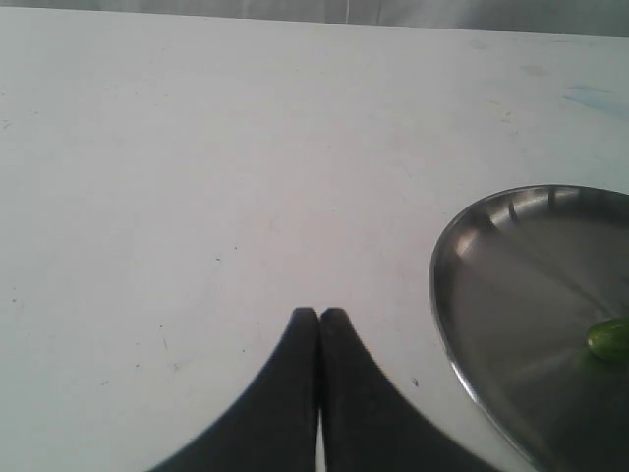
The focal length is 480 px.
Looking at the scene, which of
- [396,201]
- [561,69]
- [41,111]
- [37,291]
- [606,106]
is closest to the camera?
[37,291]

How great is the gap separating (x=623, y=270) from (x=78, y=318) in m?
0.344

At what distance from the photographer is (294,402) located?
0.248 feet

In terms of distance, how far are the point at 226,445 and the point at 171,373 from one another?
0.677 ft

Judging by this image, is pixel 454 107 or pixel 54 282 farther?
pixel 454 107

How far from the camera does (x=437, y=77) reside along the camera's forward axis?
0.568 metres

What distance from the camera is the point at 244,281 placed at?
304mm

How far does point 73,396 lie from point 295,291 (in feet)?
0.425

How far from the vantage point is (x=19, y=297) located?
11.28 inches

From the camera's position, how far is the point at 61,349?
0.856 feet

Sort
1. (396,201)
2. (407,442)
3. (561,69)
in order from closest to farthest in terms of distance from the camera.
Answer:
(407,442)
(396,201)
(561,69)

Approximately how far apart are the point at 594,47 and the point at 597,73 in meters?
0.105

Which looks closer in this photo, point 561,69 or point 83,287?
point 83,287

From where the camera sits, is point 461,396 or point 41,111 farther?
point 41,111

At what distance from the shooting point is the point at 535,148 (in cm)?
43.7

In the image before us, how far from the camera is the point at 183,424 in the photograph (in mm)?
234

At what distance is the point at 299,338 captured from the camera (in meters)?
0.097

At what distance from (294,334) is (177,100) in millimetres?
430

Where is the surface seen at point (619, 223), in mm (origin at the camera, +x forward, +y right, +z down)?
(355, 222, 7)

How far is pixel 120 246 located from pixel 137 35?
1.271ft

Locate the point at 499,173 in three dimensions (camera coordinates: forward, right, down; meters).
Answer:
(0.406, 0.156, -0.034)

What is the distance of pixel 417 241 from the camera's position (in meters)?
0.341

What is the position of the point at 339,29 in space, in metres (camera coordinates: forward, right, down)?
(0.678, 0.037, -0.257)
